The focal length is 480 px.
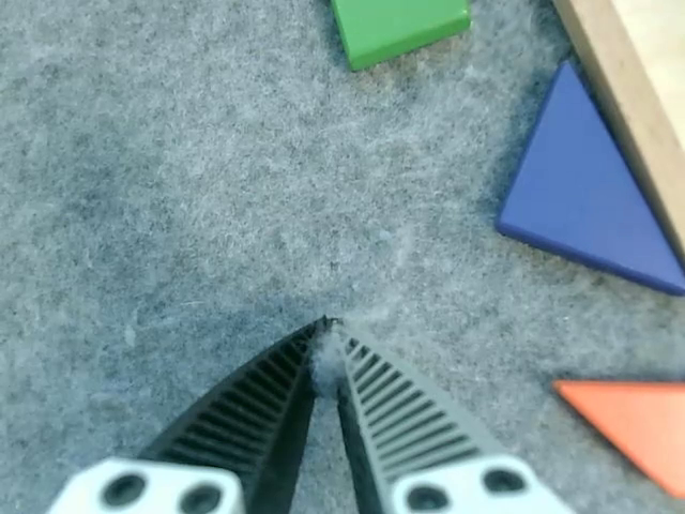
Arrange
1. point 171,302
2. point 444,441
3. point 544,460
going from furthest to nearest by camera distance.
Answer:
point 171,302 → point 544,460 → point 444,441

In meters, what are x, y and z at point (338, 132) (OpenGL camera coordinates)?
(-0.001, 0.036, -0.140)

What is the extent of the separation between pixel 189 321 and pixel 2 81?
10.7cm

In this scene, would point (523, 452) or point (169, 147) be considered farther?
point (169, 147)

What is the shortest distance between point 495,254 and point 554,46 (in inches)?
2.31

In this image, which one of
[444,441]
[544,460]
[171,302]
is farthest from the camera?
[171,302]

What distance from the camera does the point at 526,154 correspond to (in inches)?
4.76

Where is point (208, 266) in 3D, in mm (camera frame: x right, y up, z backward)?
(-40, -2, -143)

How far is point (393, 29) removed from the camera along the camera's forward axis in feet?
0.432

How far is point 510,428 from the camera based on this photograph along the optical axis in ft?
0.406

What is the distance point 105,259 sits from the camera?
0.149 metres

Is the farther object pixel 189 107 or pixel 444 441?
pixel 189 107

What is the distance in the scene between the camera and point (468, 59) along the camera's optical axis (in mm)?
135

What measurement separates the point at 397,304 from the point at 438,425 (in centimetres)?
4.9

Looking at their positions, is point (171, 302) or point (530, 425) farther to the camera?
point (171, 302)

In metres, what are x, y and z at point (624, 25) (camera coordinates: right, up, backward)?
(0.070, 0.058, -0.120)

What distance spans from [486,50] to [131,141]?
109 mm

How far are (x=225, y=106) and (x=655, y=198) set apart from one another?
0.390ft

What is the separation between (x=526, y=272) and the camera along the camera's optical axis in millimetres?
127

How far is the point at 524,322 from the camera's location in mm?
126

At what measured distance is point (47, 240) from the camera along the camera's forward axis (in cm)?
15.4

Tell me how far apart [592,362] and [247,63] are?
0.419 feet

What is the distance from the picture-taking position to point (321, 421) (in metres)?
0.133
